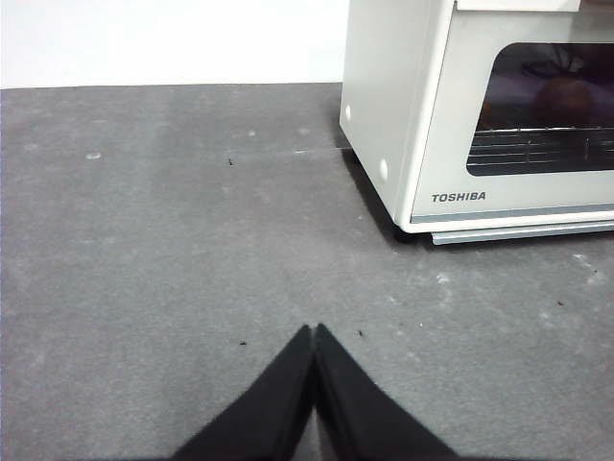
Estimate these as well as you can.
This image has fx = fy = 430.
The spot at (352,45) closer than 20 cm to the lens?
No.

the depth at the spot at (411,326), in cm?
The distance from the camera to the spot at (411,326) is 28.7 cm.

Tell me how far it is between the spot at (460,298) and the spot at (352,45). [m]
Taking depth into account, the spot at (460,298) and the spot at (352,45) are 0.258 m apart.

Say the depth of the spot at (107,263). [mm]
The z-distance from the camera to the spot at (107,263) is 330 mm.

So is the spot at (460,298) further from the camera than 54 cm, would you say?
No.

